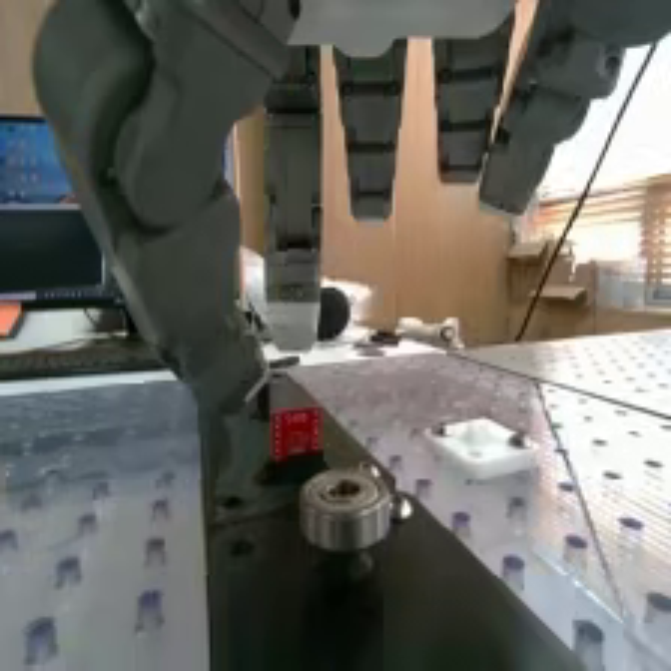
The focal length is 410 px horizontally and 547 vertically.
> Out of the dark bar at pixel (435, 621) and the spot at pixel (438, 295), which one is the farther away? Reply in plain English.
I'd go with the spot at pixel (438, 295).
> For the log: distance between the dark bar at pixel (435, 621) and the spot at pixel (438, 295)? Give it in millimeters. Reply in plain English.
Looks like 3104 millimetres.
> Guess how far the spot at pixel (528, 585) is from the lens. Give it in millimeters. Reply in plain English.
Roughly 111 millimetres from the viewpoint.
